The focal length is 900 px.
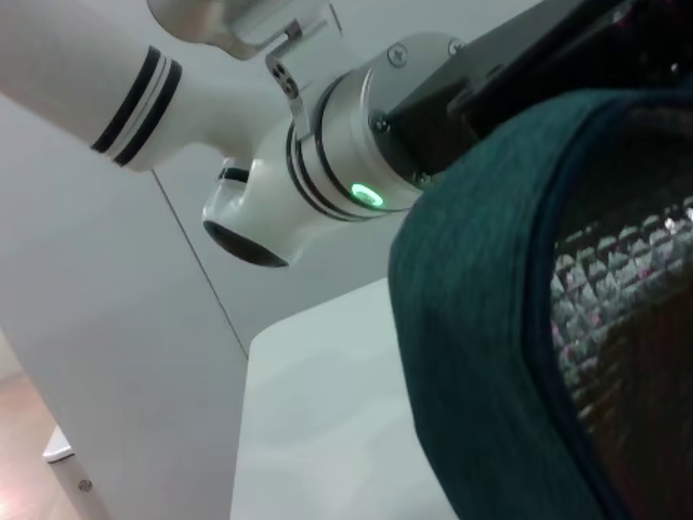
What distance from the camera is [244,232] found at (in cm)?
43.0

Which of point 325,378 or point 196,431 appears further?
point 196,431

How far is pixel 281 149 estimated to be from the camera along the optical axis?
39.3 centimetres

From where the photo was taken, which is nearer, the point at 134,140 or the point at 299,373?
the point at 134,140

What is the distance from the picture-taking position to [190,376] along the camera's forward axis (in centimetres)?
130.8

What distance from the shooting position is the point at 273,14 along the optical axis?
0.339 m

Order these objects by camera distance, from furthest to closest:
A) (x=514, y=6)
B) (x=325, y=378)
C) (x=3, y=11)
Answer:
(x=514, y=6) > (x=325, y=378) > (x=3, y=11)

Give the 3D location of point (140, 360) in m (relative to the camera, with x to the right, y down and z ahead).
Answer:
(-0.292, 0.143, 1.302)

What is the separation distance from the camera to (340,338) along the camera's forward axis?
0.637 meters

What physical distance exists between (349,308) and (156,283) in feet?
2.078

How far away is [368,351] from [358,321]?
0.062 metres

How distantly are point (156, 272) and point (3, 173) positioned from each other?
23.0cm

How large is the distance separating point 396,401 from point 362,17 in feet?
2.464

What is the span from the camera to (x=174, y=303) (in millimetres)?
1271

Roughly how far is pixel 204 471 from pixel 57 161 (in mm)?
498

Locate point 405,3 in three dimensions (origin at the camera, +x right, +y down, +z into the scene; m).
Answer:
(0.076, -0.323, 1.150)

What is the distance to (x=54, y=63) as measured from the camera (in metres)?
0.406

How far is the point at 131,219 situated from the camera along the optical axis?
1234mm

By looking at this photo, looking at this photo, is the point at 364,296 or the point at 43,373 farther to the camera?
the point at 43,373

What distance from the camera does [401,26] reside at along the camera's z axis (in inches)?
45.58

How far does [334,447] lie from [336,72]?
0.218 m

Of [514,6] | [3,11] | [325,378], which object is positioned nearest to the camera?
[3,11]

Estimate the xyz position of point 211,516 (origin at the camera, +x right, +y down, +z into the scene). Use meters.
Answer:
(-0.207, 0.395, 1.394)
